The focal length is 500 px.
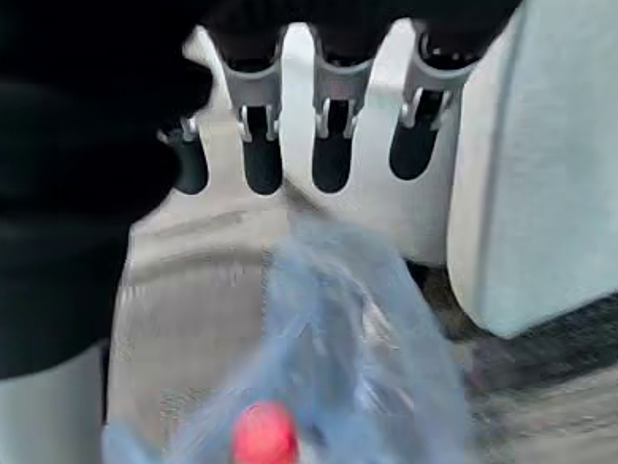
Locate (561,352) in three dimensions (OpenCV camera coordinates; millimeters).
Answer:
(223, 109, 473)

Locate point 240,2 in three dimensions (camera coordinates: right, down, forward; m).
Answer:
(-0.009, -0.030, 0.069)

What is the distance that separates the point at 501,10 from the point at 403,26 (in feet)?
0.70

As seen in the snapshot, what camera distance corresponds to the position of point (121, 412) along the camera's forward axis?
1.451ft

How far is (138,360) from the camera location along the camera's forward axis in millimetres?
490

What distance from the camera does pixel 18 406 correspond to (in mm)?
62

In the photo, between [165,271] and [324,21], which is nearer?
[324,21]

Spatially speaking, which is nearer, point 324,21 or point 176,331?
point 324,21

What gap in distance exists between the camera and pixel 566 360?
0.47 metres

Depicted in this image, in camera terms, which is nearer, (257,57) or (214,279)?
(257,57)

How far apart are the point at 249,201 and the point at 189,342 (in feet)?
0.80

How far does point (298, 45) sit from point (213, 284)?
0.31 metres

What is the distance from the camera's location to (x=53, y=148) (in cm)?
5.1

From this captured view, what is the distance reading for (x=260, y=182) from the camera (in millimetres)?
176

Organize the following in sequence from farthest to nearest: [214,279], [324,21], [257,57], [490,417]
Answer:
[214,279]
[490,417]
[257,57]
[324,21]

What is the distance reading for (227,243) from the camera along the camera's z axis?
2.037 ft

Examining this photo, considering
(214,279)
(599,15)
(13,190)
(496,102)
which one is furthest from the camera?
(214,279)

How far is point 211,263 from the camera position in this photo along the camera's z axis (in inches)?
23.34

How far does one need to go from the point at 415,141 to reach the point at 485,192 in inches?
6.60

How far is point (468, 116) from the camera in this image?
0.939 ft

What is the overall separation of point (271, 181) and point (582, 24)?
0.15 m

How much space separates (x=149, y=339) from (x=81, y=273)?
1.577ft

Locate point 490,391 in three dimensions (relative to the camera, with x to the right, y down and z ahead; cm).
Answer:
(15.7, 14.0, 44.8)
